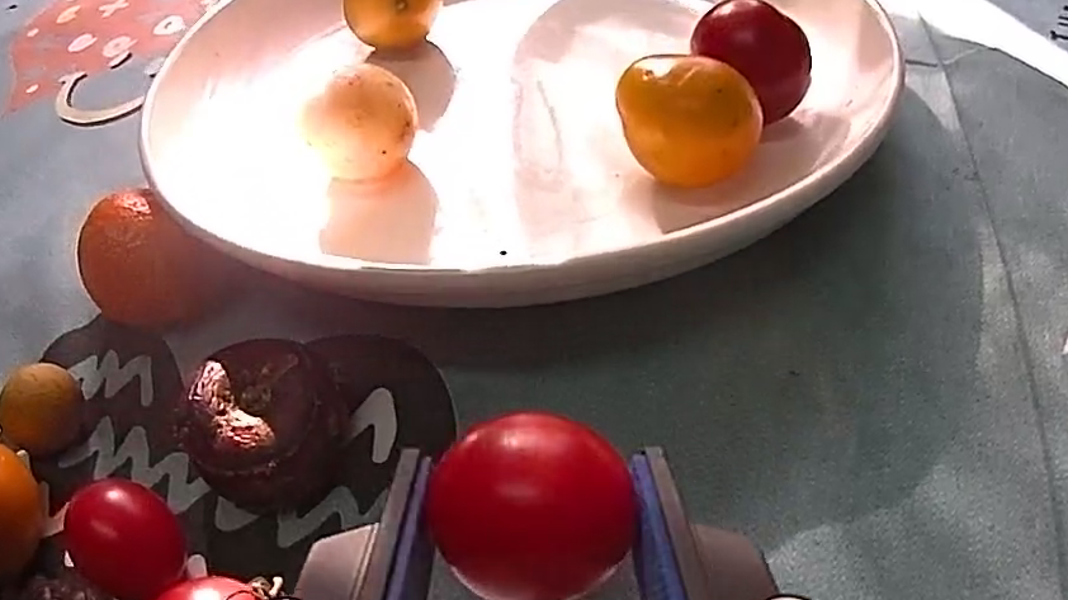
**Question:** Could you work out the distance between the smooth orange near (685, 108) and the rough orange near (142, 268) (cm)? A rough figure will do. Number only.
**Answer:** 16

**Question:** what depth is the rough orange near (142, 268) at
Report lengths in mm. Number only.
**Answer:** 200

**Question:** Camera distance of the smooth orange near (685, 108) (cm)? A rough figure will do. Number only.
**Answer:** 20

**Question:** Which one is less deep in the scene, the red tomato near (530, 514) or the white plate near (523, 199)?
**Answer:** red tomato

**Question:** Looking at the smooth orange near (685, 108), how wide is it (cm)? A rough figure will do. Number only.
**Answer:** 4

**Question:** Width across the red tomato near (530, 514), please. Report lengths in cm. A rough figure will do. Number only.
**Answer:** 3

